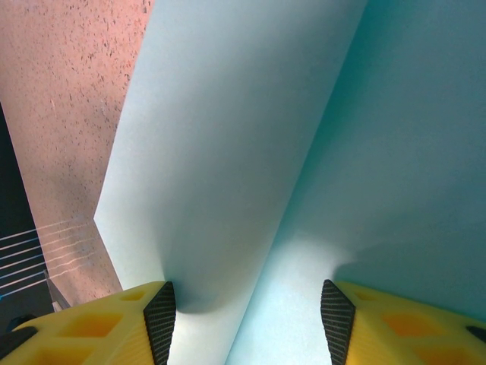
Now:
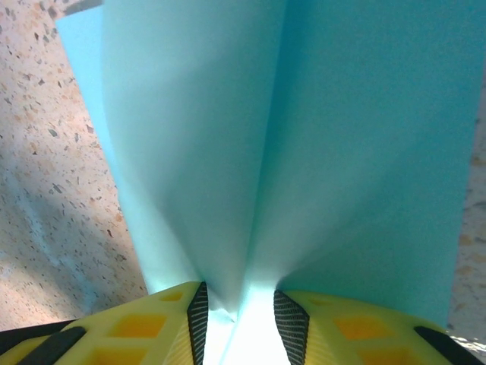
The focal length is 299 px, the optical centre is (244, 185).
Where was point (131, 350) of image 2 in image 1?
on the gripper
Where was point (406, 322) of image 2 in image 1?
on the gripper
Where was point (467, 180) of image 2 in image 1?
out of view
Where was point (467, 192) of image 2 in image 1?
out of view
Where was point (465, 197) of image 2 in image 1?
out of view
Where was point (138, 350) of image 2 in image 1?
on the gripper
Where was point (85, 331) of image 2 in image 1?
on the gripper
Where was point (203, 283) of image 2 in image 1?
on the gripper
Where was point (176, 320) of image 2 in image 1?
on the gripper
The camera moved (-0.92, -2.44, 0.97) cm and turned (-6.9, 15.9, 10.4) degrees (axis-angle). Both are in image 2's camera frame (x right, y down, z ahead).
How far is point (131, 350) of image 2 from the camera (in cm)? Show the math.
Match in image 1: it moves with the camera, so can't triangulate
Depth by eye ≈ 5.6 cm
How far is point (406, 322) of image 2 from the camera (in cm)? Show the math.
Match in image 1: it moves with the camera, so can't triangulate
Depth by eye ≈ 6.3 cm
